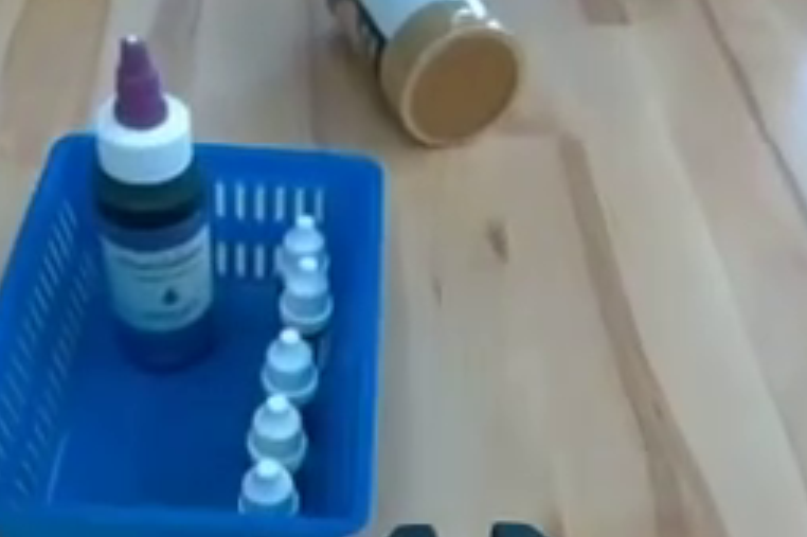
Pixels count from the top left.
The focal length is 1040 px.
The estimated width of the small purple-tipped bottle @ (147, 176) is 3 cm.
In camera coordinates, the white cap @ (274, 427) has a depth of 30 cm.
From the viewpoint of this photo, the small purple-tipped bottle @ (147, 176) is 30 cm away.
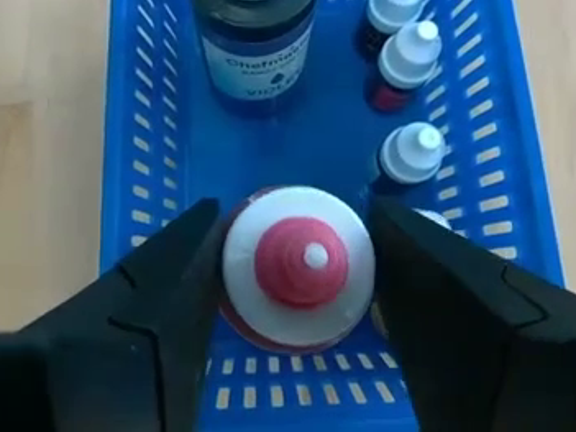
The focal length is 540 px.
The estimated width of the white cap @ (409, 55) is 2 cm.
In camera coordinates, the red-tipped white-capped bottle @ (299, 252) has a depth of 9 cm.
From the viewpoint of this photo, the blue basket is 20 cm away.
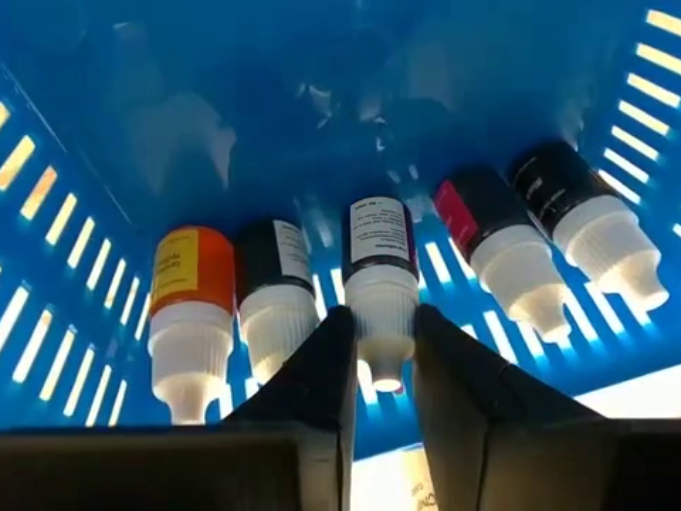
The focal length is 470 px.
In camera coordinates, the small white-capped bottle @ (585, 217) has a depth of 10 cm.
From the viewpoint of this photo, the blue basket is 9 cm away.
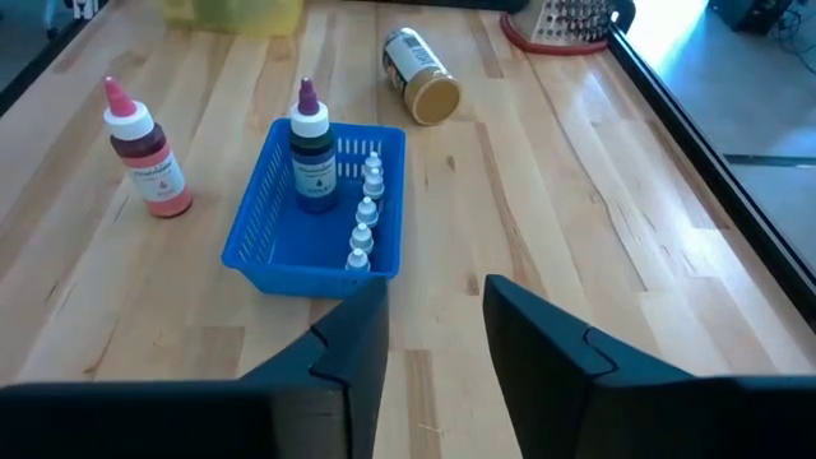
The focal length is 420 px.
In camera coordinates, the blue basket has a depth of 34 cm.
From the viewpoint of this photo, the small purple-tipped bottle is 30 cm away.
